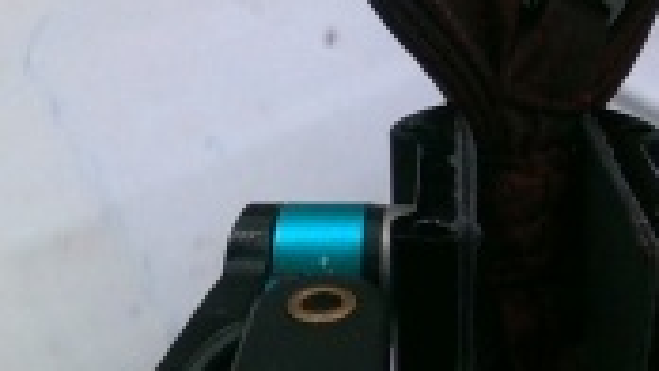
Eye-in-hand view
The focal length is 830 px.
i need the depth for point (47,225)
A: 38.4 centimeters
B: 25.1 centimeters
B
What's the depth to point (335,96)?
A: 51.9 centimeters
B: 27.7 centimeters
B
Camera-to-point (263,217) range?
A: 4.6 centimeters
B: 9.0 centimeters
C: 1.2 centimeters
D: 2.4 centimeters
B
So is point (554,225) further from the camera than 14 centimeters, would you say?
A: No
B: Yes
A
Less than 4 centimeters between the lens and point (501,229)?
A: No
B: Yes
A
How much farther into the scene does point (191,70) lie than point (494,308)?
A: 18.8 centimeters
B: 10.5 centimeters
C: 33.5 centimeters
A
